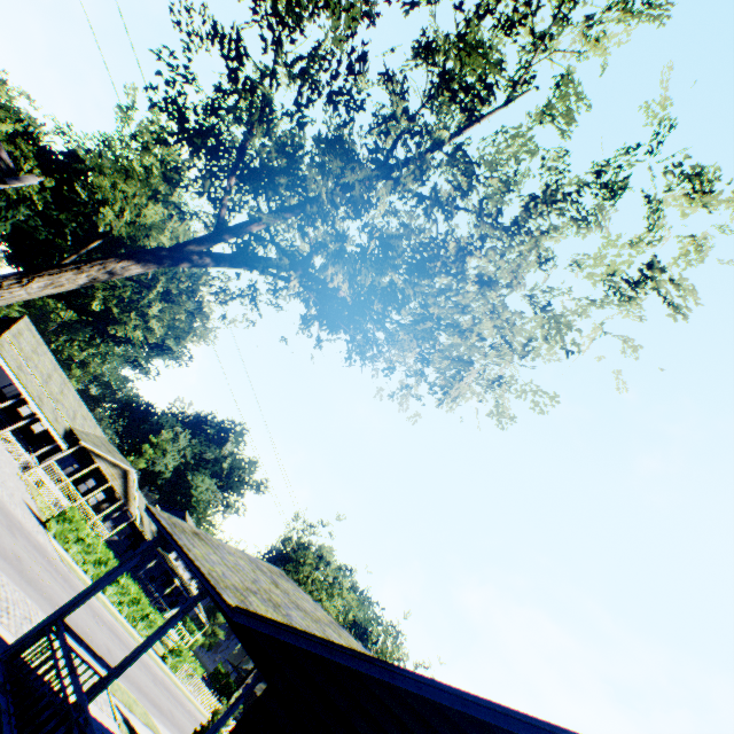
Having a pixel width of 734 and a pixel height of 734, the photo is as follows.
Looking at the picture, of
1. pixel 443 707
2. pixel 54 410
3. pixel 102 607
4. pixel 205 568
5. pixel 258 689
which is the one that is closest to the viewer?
pixel 443 707

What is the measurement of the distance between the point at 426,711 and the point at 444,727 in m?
0.30

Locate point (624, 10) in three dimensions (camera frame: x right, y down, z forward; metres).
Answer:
(5.78, -7.99, 8.23)

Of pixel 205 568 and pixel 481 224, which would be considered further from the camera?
pixel 481 224

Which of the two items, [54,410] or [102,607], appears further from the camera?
[54,410]

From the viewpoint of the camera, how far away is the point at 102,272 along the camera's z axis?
24.1ft

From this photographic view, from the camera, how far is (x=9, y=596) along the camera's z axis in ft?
41.9

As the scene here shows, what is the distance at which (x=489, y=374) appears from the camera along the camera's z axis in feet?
57.4

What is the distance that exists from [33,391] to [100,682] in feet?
106

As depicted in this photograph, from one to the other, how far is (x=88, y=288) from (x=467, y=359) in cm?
6642

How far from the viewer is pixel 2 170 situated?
29578 millimetres

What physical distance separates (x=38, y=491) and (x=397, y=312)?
1461 inches

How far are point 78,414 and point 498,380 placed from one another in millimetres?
43395

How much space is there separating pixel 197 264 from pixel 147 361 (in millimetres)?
66467

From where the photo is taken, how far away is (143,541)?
1857 inches

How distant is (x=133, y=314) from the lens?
3017cm

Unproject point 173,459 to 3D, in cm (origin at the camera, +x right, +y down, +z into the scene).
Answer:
(-3597, 1718, 6831)

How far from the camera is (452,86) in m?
8.11

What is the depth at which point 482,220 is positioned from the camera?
32.4 feet

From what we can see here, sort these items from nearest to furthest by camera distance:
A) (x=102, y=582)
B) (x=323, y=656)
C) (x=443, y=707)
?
(x=443, y=707) → (x=323, y=656) → (x=102, y=582)

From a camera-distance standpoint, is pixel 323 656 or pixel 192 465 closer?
pixel 323 656

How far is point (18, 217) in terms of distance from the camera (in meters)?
46.9

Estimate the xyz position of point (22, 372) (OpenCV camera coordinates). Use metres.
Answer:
(-29.33, 0.44, 31.23)
